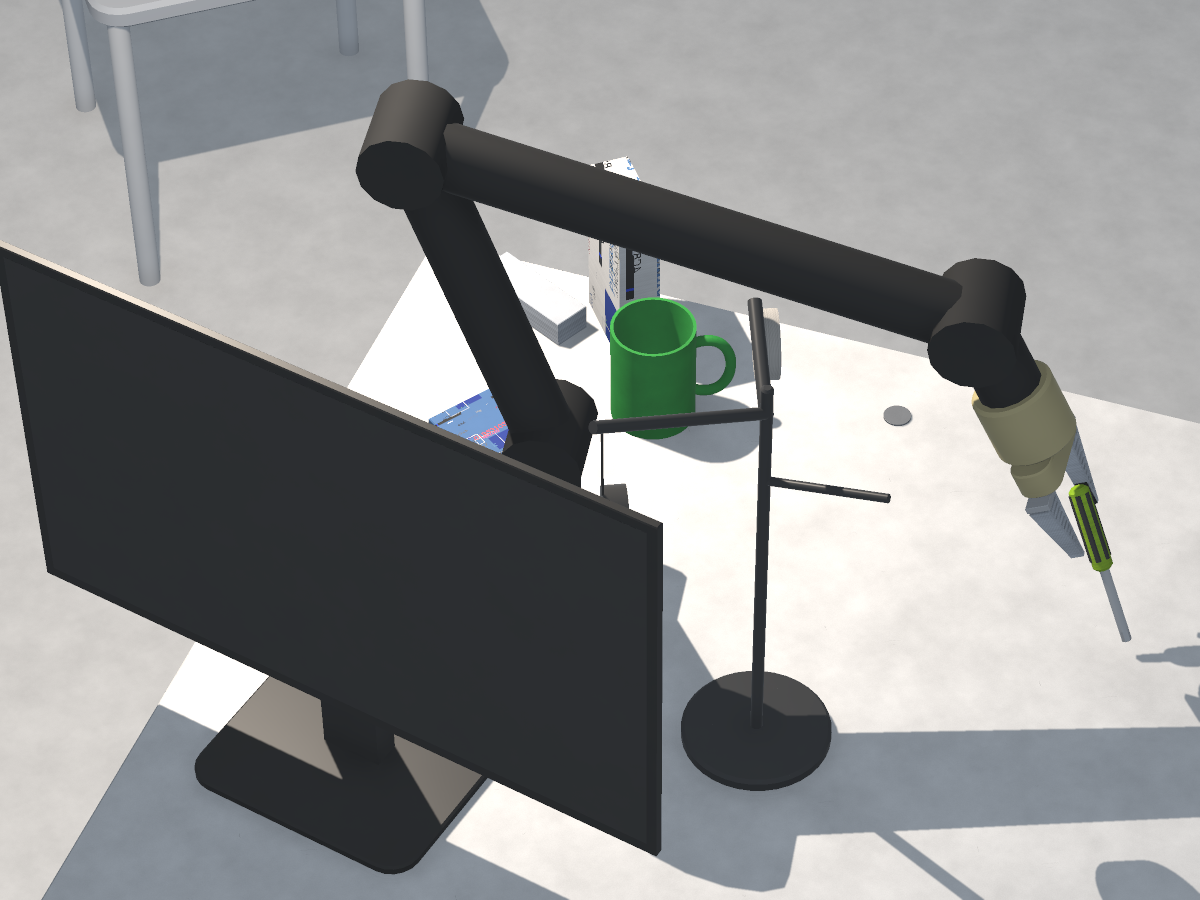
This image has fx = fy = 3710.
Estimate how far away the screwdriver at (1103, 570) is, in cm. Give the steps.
Actual size ≈ 14.9 cm
Edges: (1076, 485), (1127, 641)
Size in the image = √((1127 − 1076)² + (641 − 485)²) = 164 px
Depth = focal length × actual size / size in the image = 3710 × 14.9 / 164 = 337.1 cm
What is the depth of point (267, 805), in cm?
308.8
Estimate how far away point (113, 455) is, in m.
3.021
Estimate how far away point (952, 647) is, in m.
3.221
